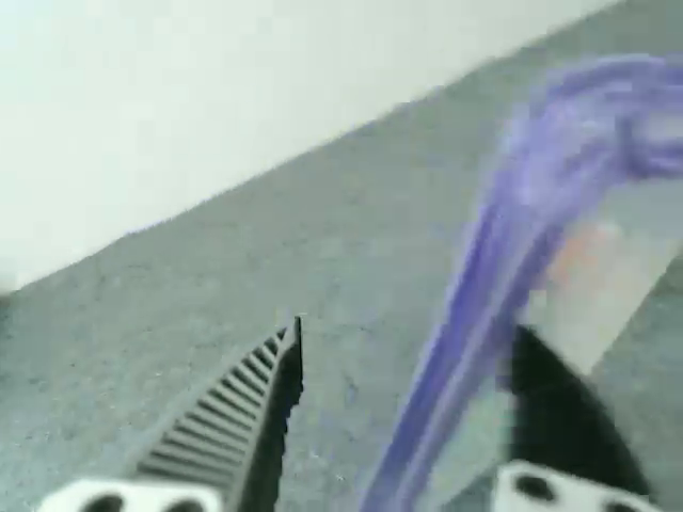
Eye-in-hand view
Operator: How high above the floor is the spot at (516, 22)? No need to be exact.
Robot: 3 cm
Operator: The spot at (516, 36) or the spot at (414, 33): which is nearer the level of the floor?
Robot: the spot at (516, 36)
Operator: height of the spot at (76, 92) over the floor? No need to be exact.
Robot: 14 cm
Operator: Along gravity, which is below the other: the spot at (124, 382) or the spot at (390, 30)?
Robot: the spot at (124, 382)
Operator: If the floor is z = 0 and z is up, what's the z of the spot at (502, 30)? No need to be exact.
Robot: 3 cm
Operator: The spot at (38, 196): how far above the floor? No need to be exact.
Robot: 8 cm
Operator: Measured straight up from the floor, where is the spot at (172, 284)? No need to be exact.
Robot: 0 cm
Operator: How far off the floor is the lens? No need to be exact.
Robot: 30 cm
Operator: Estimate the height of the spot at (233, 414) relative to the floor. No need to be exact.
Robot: 22 cm
